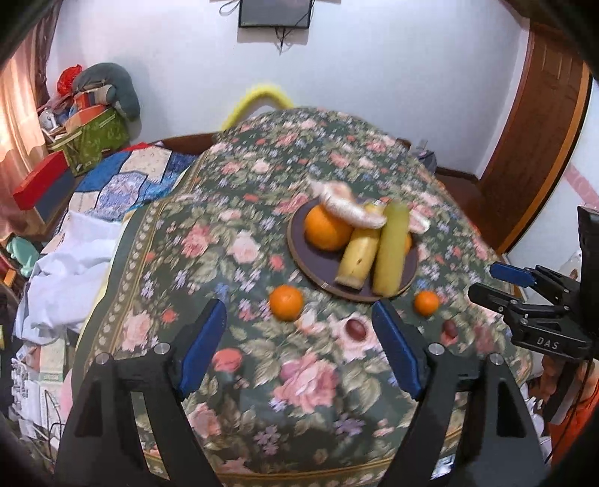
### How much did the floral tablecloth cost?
I can't tell the tablecloth's price from what I see.

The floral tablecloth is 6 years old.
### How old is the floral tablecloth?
6 years

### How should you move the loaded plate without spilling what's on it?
Grip it firmly by the rim, keep it level and move slowly.

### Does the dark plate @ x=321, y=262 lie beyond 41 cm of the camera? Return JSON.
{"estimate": false}

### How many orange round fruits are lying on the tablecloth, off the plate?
Two

